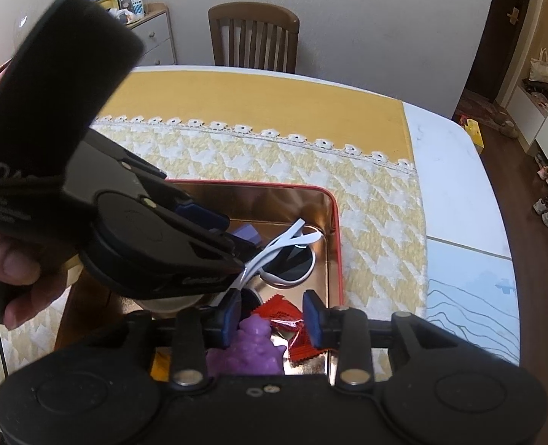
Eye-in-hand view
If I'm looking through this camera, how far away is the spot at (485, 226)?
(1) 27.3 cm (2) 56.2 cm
1
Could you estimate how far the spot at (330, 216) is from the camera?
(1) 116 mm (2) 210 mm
2
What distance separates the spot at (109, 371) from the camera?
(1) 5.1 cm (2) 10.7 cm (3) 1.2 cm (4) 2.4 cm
1
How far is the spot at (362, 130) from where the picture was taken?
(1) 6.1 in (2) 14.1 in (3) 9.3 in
2
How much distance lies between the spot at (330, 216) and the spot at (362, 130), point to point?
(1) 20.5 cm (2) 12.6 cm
1
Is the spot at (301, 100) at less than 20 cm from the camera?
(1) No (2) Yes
1
